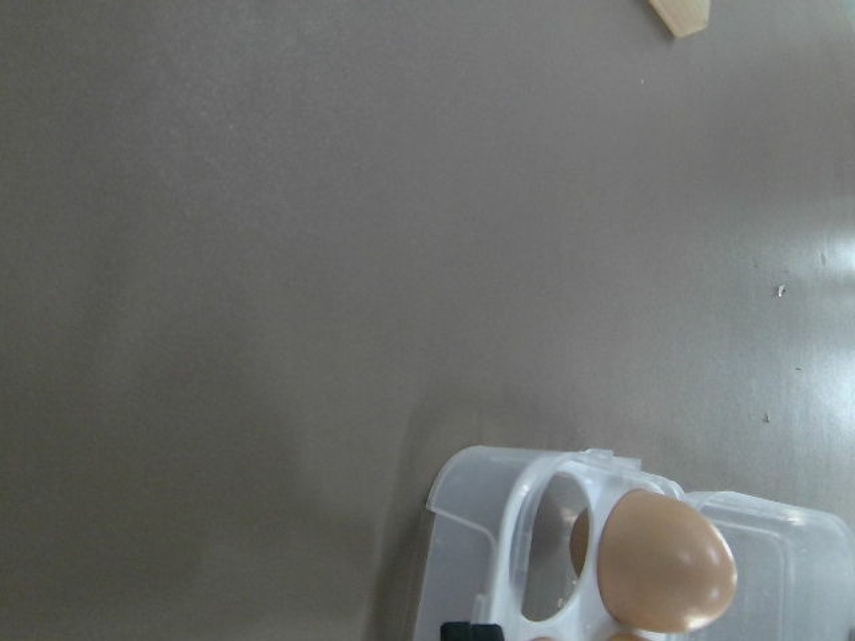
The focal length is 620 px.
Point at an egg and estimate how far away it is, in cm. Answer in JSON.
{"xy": [665, 568], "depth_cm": 18.4}
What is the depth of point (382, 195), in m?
0.179
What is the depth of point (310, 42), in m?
0.163
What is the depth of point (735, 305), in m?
0.365
